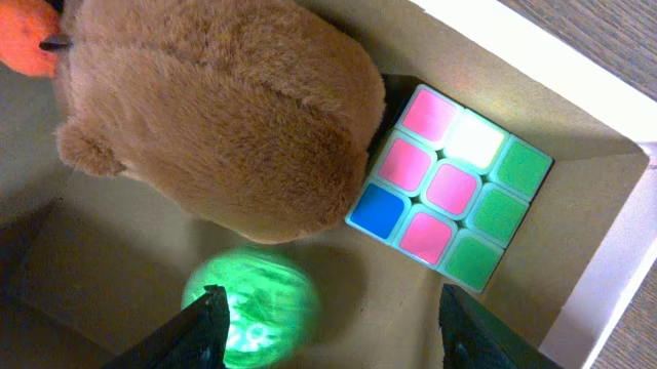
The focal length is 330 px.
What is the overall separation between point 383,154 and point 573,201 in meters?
0.05

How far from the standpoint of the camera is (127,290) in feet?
0.56

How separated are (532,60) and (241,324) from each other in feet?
0.48

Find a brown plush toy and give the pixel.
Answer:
(227, 114)

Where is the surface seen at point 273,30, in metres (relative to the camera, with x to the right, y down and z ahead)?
(-0.012, -0.034, 0.075)

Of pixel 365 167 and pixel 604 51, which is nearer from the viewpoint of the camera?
pixel 365 167

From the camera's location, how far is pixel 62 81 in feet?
0.30

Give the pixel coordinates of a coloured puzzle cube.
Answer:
(452, 174)

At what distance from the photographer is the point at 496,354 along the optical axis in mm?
64

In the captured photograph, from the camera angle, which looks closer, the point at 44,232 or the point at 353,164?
the point at 353,164

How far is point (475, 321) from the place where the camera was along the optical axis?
7.2 cm

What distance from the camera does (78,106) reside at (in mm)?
87

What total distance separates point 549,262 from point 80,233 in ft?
0.66

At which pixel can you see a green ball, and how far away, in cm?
(252, 312), 15.4 cm

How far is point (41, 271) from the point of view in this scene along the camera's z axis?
16.8cm

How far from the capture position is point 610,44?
6.61 inches

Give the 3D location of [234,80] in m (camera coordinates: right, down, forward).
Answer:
(-0.020, -0.022, 0.072)

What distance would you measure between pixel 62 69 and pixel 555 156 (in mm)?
148

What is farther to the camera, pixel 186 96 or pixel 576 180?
pixel 576 180

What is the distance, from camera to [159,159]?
0.275 feet
